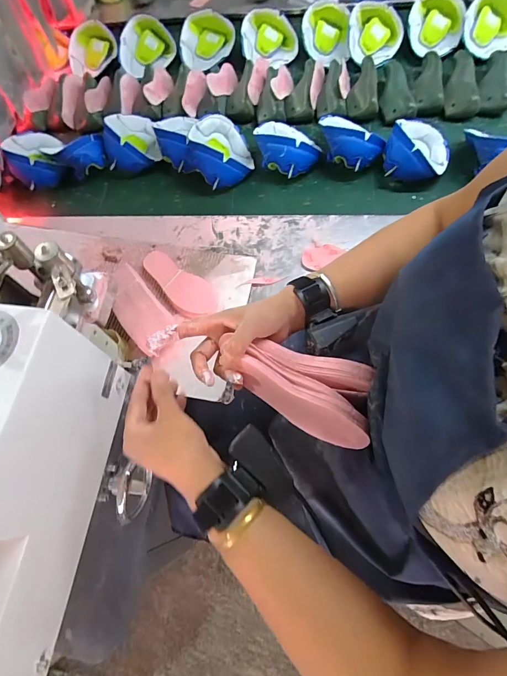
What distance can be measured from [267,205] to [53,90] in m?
0.728

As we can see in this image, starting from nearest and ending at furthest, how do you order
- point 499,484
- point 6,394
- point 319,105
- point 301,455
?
point 499,484
point 6,394
point 301,455
point 319,105

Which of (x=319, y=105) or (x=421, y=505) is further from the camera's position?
(x=319, y=105)

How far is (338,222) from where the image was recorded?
71.7 cm

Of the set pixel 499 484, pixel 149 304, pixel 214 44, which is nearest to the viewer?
pixel 499 484

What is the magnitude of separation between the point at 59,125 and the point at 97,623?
3.705ft

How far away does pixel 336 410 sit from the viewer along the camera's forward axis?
376 millimetres

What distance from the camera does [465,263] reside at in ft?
0.779

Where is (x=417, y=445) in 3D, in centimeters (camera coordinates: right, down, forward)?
(11.1, 7.4, 23.9)

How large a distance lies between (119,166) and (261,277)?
46.6 cm

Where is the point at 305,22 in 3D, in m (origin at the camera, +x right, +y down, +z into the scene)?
(0.137, -0.843, 0.963)

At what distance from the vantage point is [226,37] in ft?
3.331

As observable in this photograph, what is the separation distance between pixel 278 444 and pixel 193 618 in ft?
2.761

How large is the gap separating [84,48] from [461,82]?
3.426ft

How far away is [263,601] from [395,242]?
39.1cm

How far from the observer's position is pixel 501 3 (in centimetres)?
94.4

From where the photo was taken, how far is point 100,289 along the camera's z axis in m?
0.530

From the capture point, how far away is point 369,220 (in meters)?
0.718

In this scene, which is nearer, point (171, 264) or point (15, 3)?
point (171, 264)

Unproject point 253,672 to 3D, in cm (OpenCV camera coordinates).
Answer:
(-0.3, 93.0, 94.3)

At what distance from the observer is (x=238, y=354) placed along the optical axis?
0.368 metres

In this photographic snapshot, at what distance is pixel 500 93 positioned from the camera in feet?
2.744

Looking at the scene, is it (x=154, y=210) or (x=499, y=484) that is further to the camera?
(x=154, y=210)
